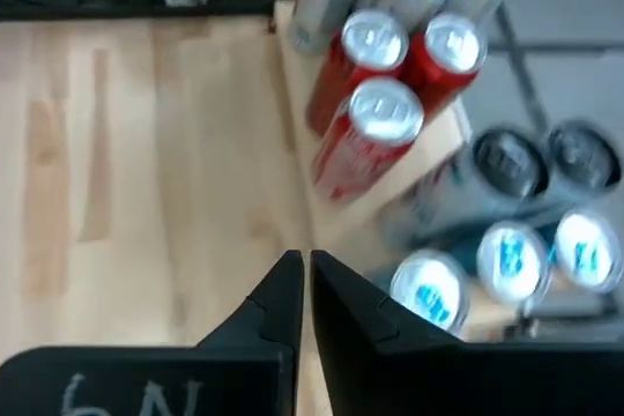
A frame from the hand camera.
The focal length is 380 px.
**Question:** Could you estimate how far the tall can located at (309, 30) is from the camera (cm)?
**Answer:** Around 40.4 cm

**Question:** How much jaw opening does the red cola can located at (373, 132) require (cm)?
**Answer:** Around 6.1 cm

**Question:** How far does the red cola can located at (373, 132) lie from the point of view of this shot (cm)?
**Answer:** Around 27.3 cm

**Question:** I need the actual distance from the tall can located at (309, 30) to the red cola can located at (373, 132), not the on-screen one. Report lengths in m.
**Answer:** Around 0.192 m

